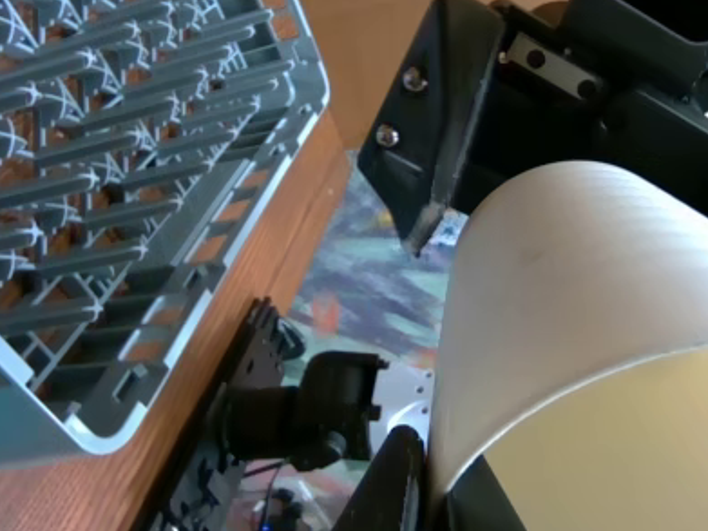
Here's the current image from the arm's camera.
Q: Report the depth value at the spot at pixel x=551, y=446.
A: Roughly 4.8 inches
Q: the camera and the spot at pixel x=19, y=218 less than 24 inches apart? True or false?
A: True
Q: Any idea how far the spot at pixel x=38, y=477 is from the spot at pixel x=176, y=147?
A: Roughly 10.4 inches
Q: Compute the norm of the vector from the spot at pixel x=431, y=359 to the spot at pixel x=375, y=303.
A: Roughly 6.6 inches
Q: The spot at pixel x=431, y=359 is how far from the camera?
A: Roughly 45.9 inches
